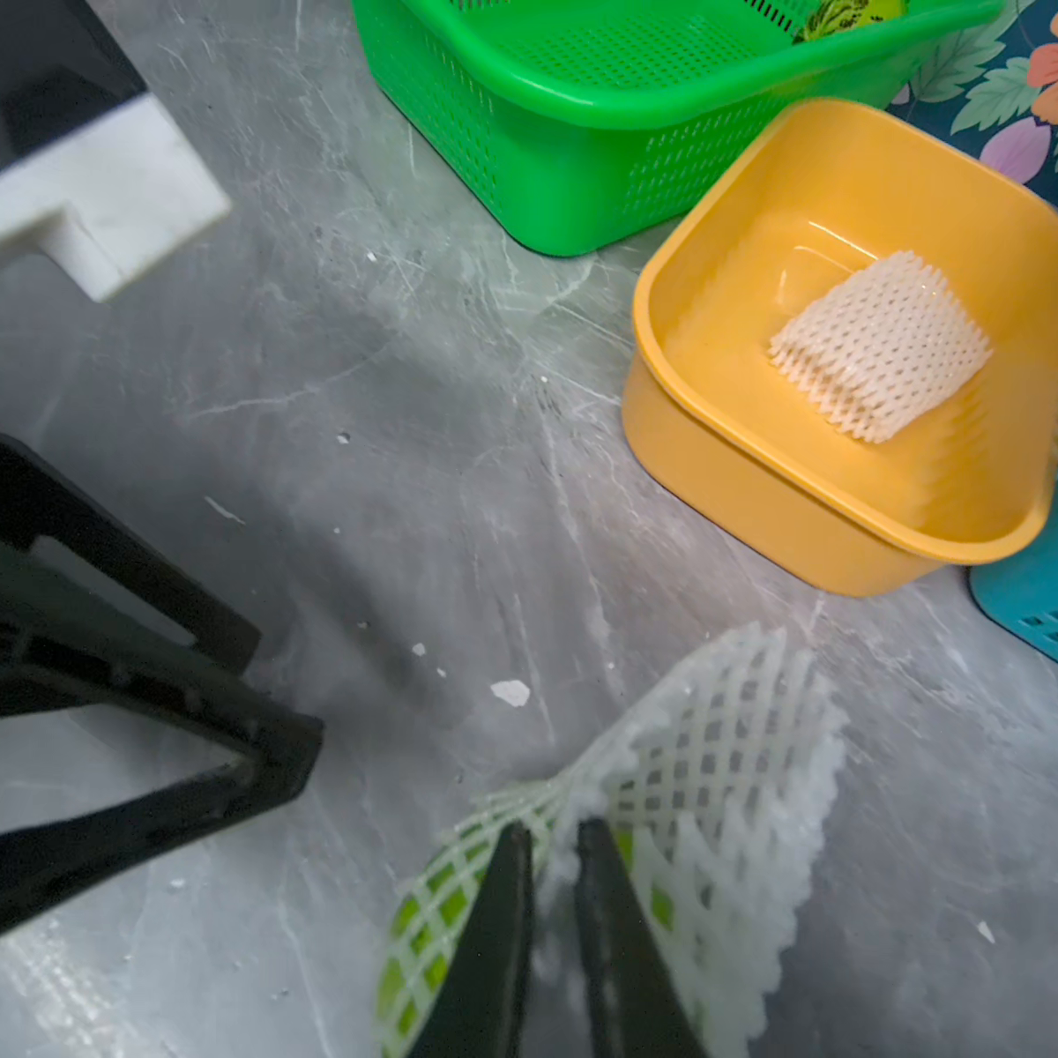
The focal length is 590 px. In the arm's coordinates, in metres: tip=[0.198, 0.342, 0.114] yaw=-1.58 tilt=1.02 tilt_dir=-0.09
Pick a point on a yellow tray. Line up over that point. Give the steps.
Yellow tray: pixel (844, 189)
Where the gripper would land: (541, 853)
Offset right in the picture ≈ 0.179 m
Offset up in the picture ≈ 0.318 m
Picture right, in the arm's axes = (cos(yaw), sin(yaw)) = (cos(-1.58), sin(-1.58)) = (-0.009, -1.000)
Picture up, in the arm's axes = (-sin(yaw), cos(yaw)) = (1.000, -0.009)
Move = offset right × picture right + offset up × picture up = 0.179 × (-0.009, -1.000) + 0.318 × (1.000, -0.009) = (0.316, -0.182) m
Goal = tip + move = (0.198, 0.342) + (0.316, -0.182) = (0.514, 0.160) m
Distance to move = √(0.316² + (-0.182)²) = 0.365 m
Lined up to begin with (within 0.02 m)? 0.365 ≥ 0.02, so no
